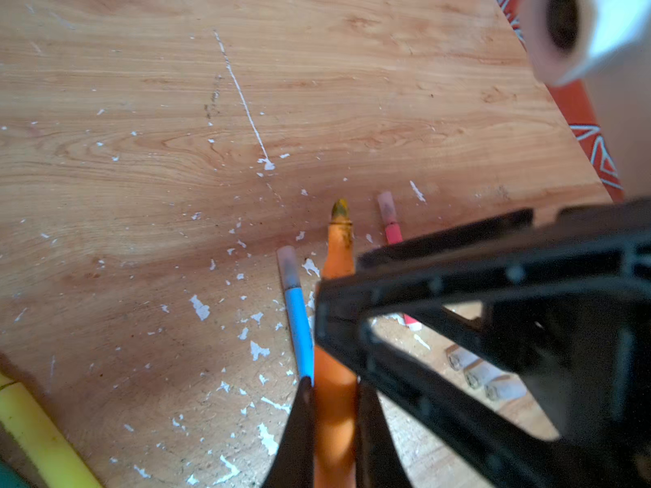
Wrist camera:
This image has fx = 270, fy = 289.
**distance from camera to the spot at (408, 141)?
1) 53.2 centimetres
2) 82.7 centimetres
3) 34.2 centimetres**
3) 34.2 centimetres

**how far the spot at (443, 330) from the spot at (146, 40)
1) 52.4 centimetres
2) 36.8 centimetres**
2) 36.8 centimetres

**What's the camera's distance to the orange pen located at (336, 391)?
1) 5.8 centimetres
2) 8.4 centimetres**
2) 8.4 centimetres

